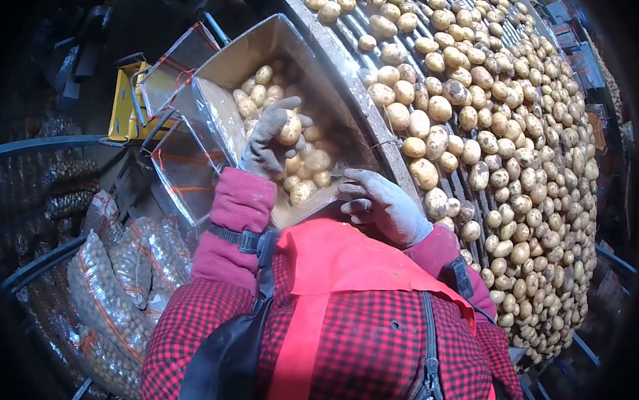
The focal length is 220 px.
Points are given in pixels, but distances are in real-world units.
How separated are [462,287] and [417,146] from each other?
24.0 centimetres

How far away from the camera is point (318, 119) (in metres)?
0.498

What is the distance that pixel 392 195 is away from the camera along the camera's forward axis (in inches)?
12.01

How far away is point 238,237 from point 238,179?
0.285 ft

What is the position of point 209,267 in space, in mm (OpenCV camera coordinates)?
(-159, 98, 270)

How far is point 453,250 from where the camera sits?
10.81 inches

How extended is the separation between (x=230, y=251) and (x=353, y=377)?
0.815 feet

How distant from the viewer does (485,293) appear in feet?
0.860

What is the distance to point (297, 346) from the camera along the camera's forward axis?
122 mm

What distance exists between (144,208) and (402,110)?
159.9 centimetres

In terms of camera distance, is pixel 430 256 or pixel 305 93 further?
pixel 305 93

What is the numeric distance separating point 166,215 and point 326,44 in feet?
4.057

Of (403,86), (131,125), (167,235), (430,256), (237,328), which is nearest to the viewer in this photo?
(237,328)

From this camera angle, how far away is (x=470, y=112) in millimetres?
322

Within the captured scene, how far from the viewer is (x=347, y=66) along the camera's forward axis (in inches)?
12.58

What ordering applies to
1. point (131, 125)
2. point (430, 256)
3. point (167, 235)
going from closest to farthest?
point (430, 256), point (131, 125), point (167, 235)

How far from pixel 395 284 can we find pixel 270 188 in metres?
0.231

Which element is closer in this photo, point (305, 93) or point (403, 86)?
point (403, 86)

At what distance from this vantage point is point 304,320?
0.145 m

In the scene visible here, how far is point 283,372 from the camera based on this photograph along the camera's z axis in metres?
0.105

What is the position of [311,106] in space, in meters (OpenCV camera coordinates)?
(-0.018, -0.233, 0.499)

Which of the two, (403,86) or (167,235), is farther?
(167,235)

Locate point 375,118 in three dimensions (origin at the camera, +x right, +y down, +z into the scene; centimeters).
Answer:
(9.2, -13.2, 32.5)
